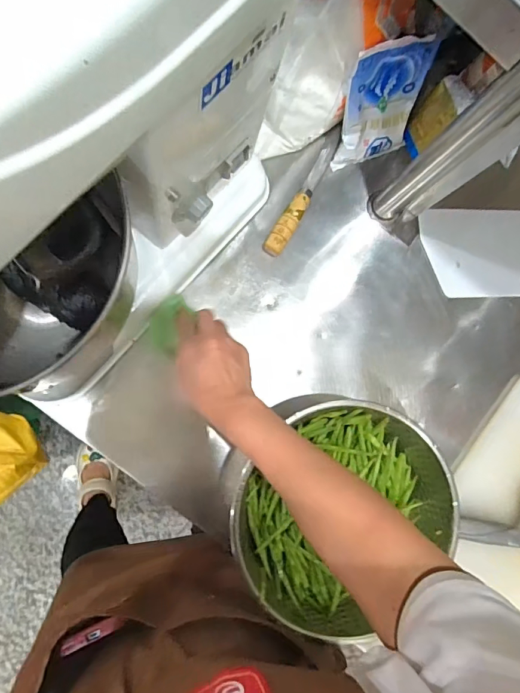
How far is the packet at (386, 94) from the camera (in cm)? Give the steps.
Edge pixels: (439, 38), (333, 170)
Physical span ≈ 20.5 cm
Apparent span = √((439 − 333)² + (170 − 38)²) = 169 px
Focal length ≈ 440 px
Distance = focal length × physical span / apparent span = 440 × 20.5 / 169 = 53.4 cm
